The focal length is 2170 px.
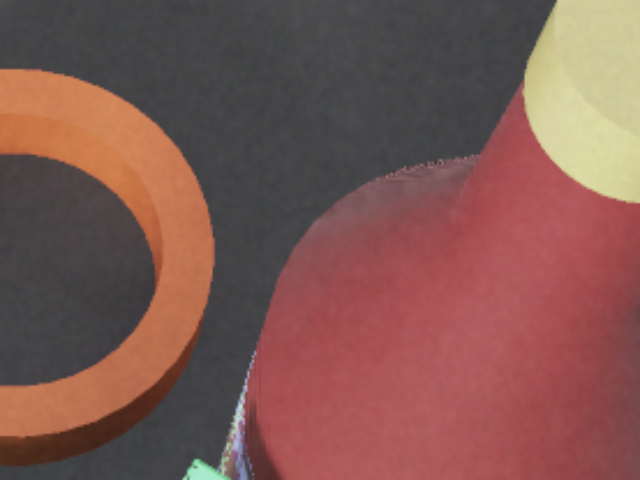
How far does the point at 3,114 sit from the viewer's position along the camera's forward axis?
1.850 feet

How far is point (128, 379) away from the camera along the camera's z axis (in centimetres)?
53.9

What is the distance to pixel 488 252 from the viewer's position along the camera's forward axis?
31.5 cm

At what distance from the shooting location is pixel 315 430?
1.184 feet

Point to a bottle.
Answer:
(521,301)

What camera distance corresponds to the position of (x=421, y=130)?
0.60m

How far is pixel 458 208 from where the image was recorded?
1.065 feet

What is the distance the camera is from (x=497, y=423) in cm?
33.9
